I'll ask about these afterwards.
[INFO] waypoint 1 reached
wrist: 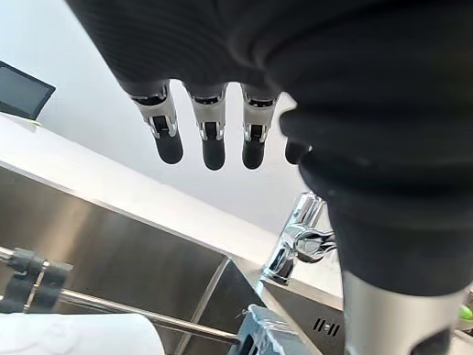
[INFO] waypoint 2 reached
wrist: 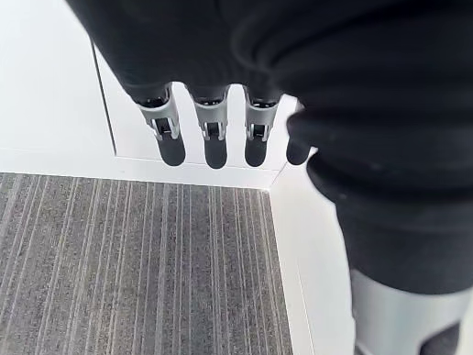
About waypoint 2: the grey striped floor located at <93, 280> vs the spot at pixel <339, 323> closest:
spot at pixel <339, 323>
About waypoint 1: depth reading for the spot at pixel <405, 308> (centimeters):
6.7
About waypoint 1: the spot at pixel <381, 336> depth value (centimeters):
7.3
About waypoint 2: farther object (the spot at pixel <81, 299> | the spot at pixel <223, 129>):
spot at pixel <81, 299>
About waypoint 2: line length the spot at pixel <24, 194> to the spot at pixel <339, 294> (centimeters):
70.2
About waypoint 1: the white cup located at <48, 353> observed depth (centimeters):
11.7
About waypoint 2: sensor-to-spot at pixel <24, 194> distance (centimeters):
67.0
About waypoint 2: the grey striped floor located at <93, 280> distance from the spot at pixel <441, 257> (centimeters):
65.7
